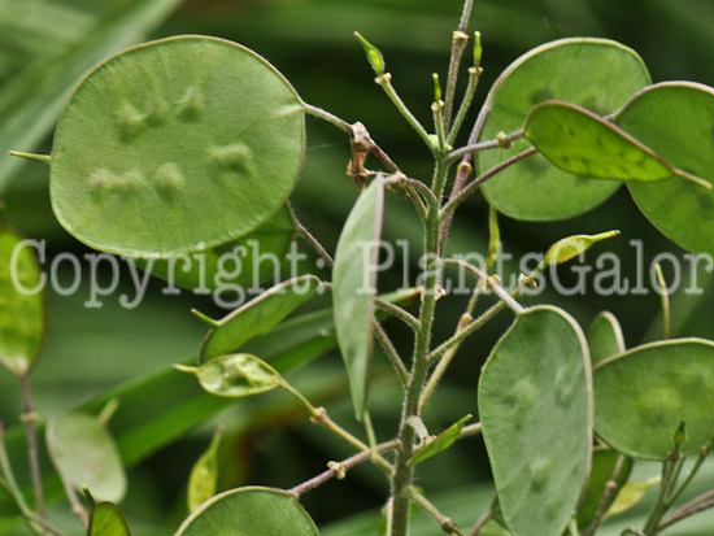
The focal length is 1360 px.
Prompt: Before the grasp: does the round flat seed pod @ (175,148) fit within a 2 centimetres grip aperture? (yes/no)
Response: no

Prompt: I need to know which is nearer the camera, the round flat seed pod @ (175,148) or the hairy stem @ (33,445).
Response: the round flat seed pod

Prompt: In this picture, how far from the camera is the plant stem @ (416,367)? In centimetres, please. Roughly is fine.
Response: 20 centimetres

